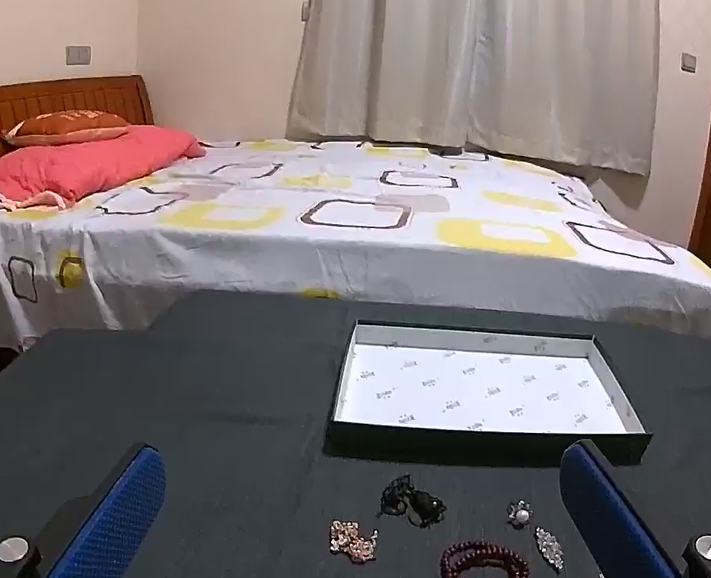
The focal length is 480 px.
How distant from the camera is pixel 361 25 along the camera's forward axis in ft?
6.23

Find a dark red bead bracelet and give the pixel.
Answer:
(484,573)

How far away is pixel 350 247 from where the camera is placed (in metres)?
0.82

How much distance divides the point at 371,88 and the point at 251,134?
2.071 ft

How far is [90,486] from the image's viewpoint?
1.204ft

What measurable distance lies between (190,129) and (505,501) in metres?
2.34

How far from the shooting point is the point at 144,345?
1.968 feet

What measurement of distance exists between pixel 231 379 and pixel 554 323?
0.52 m

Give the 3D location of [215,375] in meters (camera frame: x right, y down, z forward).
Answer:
(-0.166, 0.101, 0.546)

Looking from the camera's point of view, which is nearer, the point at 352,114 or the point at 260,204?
the point at 260,204

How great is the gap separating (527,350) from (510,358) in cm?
2.8

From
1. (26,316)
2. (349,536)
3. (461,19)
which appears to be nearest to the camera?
(349,536)

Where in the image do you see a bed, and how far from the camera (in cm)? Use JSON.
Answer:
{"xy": [315, 230], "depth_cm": 88.8}

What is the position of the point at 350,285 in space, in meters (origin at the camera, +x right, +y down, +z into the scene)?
(-0.008, -0.007, 0.822)

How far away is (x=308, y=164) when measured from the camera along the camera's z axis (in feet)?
5.13

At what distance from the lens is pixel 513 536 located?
1.121ft

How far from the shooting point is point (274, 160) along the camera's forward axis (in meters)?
1.66

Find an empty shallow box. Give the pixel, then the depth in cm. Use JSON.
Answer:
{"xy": [484, 391], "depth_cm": 53.3}

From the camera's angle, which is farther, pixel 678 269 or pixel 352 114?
pixel 352 114

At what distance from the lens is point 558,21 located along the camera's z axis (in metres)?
1.72
